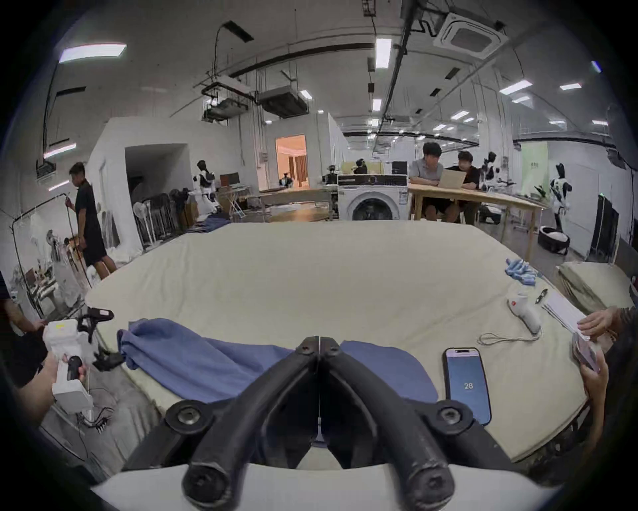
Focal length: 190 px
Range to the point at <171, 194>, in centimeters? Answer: Approx. 383.8 centimeters
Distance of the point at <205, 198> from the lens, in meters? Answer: Approx. 3.465 meters
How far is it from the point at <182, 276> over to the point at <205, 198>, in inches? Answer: Approx. 146.5 inches
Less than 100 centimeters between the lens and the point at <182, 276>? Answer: Yes
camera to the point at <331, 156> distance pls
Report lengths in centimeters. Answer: Approx. 589.5 centimeters
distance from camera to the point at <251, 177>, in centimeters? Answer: Approx. 583.0 centimeters
